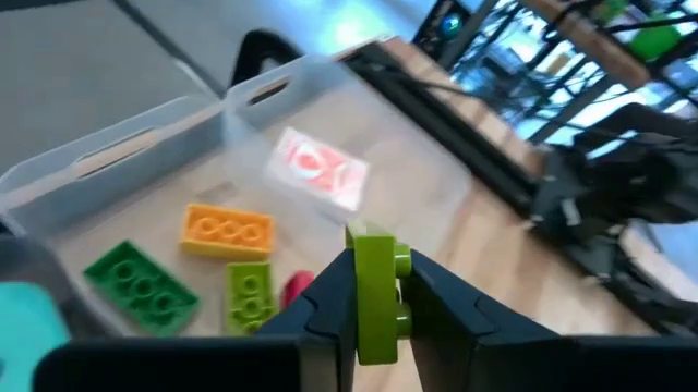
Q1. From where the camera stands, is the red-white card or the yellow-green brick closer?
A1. yellow-green brick

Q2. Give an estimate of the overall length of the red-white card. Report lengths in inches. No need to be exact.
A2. 4

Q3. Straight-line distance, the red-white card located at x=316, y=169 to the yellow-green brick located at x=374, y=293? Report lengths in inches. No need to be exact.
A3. 10

